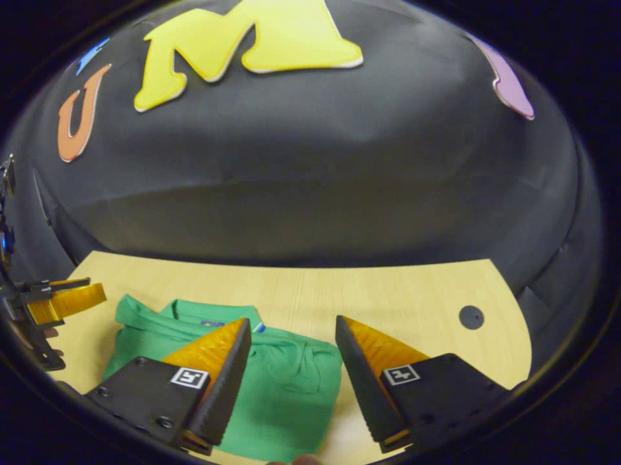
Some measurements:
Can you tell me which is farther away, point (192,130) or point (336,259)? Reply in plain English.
Point (336,259) is farther.
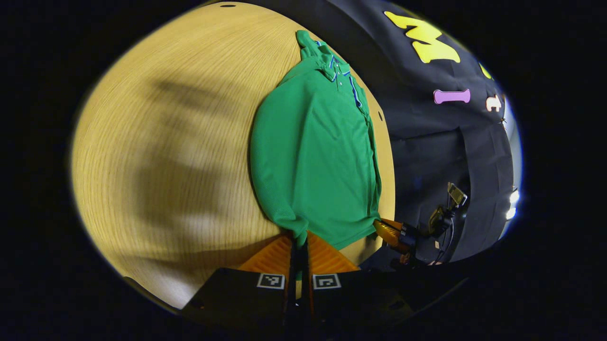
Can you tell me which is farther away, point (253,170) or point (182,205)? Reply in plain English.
Point (253,170) is farther.
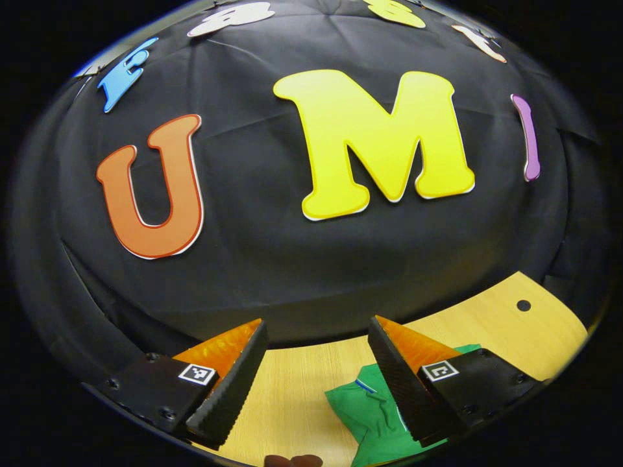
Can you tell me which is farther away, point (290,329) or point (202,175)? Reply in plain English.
Point (290,329) is farther.
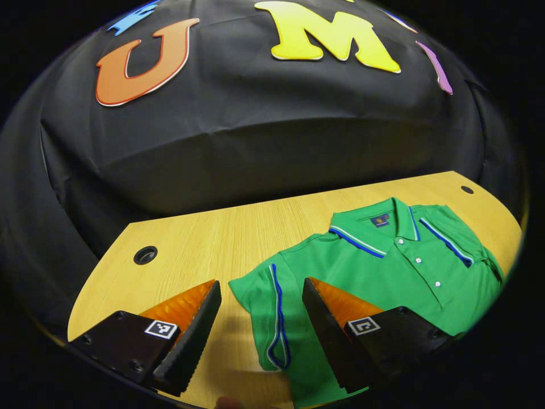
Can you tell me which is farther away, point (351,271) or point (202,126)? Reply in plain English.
Point (202,126) is farther.
